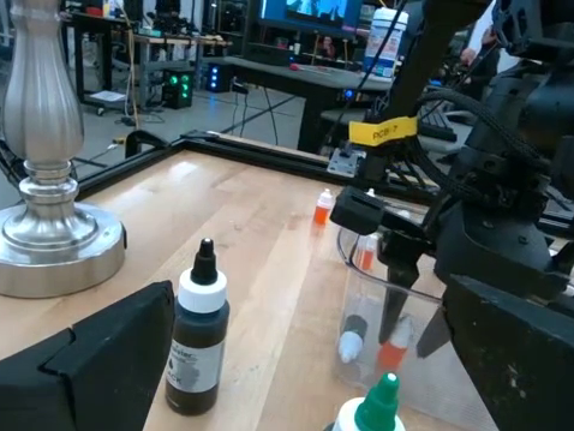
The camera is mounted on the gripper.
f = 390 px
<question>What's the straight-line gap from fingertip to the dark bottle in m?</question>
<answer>0.123</answer>
